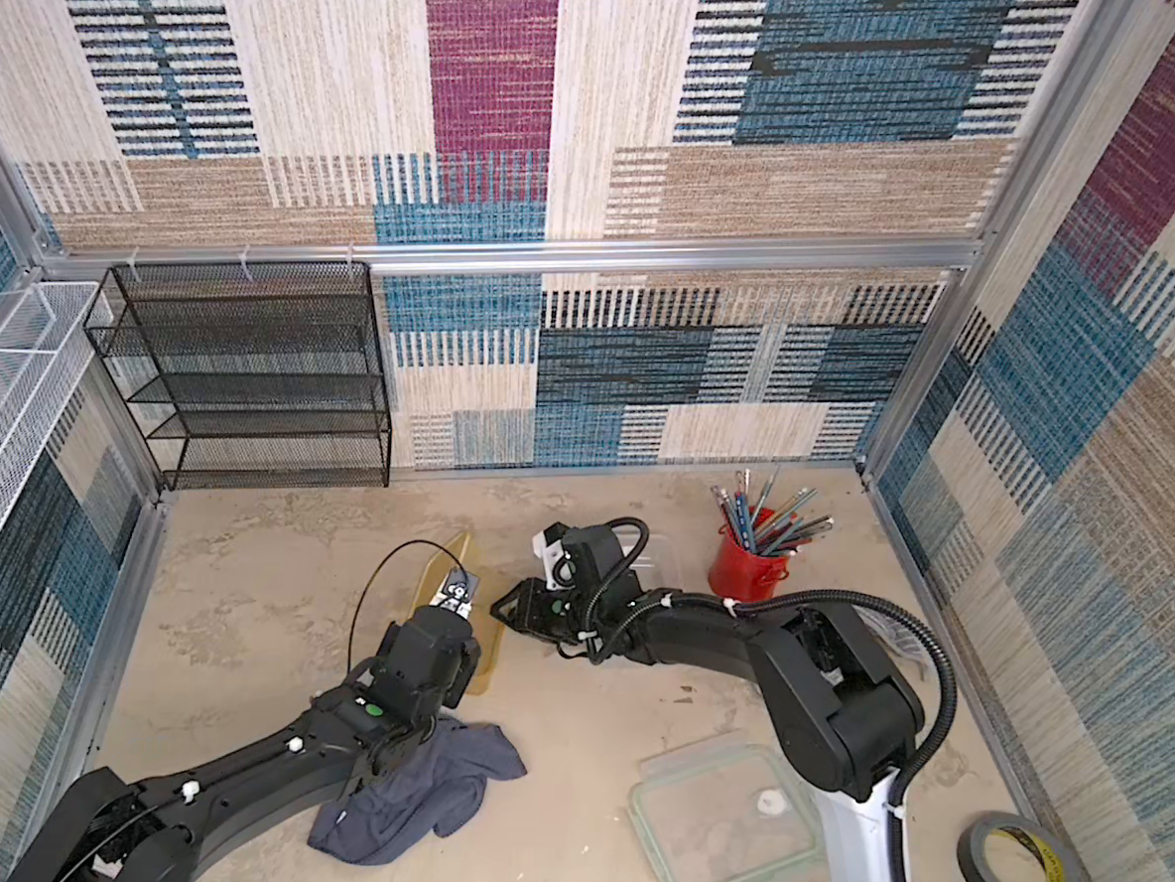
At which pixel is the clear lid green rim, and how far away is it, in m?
(714, 816), 0.879 m
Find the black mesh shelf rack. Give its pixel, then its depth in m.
(236, 373), 1.117 m
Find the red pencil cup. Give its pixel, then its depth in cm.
(740, 573), 103.6 cm
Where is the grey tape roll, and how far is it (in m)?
(976, 834), 0.837 m
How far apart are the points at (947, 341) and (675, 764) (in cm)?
70.4
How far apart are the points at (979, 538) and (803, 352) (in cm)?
35.3
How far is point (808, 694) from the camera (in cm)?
55.9
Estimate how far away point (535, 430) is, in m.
1.22
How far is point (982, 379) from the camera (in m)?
1.00
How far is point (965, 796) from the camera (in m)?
0.91
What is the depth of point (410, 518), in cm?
118.2
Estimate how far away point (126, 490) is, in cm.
121.3
